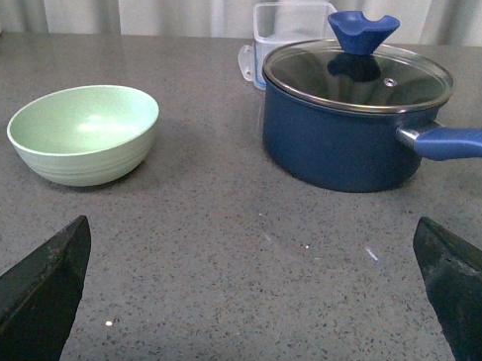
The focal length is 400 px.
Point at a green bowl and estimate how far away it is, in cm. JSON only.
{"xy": [83, 135], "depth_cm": 41.9}
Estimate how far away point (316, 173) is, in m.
0.360
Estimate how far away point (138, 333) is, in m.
0.242
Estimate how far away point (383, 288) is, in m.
0.270
